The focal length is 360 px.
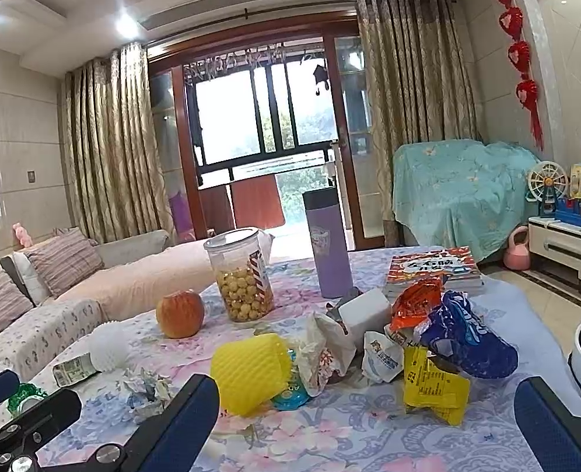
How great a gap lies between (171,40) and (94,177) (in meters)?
1.198

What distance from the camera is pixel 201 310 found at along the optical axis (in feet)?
1.958

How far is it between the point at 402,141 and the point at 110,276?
2.127m

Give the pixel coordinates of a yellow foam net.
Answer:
(249, 373)

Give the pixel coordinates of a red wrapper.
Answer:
(415,303)

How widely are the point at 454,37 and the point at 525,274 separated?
1.884 meters

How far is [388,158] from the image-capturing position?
2.513 metres

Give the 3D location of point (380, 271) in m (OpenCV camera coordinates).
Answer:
(0.166, 0.066, 0.655)

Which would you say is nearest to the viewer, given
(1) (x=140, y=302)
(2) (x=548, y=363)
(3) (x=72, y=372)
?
(2) (x=548, y=363)

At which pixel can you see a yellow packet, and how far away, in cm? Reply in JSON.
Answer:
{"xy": [433, 385], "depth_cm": 25.7}

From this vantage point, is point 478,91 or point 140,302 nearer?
point 140,302

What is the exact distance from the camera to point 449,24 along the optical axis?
2255 mm

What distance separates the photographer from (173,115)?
103.43 inches

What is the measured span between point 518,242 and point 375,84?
4.827 feet

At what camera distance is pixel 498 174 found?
5.829ft

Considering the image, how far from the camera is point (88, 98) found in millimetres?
2375

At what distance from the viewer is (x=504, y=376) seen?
254 mm

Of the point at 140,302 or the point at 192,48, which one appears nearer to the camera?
the point at 140,302

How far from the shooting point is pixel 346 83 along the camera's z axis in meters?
2.633

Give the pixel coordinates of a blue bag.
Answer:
[468,335]

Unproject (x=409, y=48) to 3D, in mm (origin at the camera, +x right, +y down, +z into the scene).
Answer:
(795, -1416, 2316)
